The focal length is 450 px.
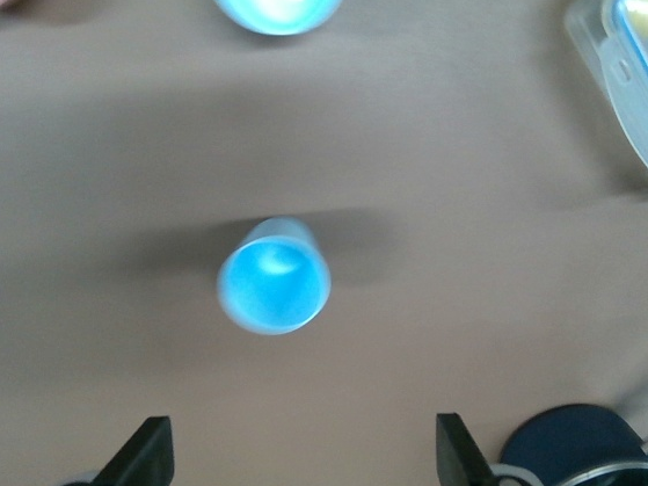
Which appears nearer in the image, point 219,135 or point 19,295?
point 219,135

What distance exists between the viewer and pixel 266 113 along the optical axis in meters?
0.362

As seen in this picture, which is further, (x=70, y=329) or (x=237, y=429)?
(x=237, y=429)

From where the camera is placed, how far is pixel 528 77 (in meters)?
0.356

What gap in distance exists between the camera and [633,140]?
34.7 cm

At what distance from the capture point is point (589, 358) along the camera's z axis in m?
0.454

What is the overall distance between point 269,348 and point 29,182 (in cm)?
25.3

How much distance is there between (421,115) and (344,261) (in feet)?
0.465

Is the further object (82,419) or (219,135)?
(82,419)

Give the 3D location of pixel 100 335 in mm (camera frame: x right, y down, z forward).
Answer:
(-214, 89, 430)

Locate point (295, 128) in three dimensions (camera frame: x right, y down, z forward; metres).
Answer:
(-0.023, -0.093, 0.367)

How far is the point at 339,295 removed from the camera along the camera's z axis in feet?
1.382

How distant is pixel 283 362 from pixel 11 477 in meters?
0.335

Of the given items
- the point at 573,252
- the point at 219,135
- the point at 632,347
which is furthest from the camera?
the point at 632,347

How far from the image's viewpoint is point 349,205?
0.391 m

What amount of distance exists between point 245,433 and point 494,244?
32.2cm

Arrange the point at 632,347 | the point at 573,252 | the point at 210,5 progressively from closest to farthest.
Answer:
the point at 210,5, the point at 573,252, the point at 632,347

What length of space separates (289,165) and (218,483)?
0.369 m

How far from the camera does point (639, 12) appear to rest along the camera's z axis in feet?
0.963

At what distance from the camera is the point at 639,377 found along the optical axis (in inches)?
18.29

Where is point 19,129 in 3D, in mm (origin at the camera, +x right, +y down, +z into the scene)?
(-242, -90, 363)

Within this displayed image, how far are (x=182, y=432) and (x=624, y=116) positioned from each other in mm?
502

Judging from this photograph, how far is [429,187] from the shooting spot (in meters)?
0.386
